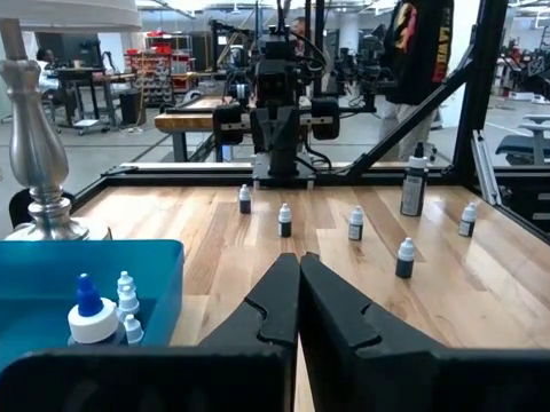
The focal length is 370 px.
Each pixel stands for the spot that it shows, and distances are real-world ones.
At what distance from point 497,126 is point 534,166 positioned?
336.4 centimetres

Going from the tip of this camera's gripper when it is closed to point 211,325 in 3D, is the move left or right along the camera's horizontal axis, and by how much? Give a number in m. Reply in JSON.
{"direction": "left", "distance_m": 0.073}

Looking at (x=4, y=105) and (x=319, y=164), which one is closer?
(x=319, y=164)

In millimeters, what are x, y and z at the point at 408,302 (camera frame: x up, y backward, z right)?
(-103, -394, 141)

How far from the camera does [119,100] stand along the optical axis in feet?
16.175

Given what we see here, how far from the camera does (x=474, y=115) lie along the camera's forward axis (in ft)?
2.658

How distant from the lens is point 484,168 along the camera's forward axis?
0.765 metres

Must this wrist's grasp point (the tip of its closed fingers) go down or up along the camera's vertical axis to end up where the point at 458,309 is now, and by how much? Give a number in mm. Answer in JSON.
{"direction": "down", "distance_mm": 86}

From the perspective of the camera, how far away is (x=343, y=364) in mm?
63

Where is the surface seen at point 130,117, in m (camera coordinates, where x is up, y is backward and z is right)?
(1.199, -4.984, -1.964)

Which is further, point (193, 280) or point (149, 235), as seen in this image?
point (149, 235)

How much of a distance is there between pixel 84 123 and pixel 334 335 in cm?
555.2

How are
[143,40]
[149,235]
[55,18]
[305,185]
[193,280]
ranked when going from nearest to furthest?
[55,18], [193,280], [149,235], [305,185], [143,40]

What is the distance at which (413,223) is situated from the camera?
0.610m

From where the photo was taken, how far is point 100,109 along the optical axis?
5.123m

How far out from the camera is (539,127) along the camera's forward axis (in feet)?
10.640

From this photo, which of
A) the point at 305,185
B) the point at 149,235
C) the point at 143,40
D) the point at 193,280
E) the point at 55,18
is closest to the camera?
the point at 55,18

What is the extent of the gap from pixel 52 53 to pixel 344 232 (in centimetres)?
522.2

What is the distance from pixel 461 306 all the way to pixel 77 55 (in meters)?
5.509

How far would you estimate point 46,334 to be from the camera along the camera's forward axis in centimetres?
36.3

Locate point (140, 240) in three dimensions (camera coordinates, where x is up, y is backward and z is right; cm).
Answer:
(-3.7, -39.2, -14.4)

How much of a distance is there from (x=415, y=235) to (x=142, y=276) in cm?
39.7

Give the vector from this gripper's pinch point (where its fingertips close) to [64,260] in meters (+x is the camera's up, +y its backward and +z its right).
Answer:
(-0.040, -0.292, -0.240)

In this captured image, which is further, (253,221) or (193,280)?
(253,221)

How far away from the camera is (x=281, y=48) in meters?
0.577

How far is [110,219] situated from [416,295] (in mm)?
524

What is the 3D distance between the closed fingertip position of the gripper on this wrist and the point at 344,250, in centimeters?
42.7
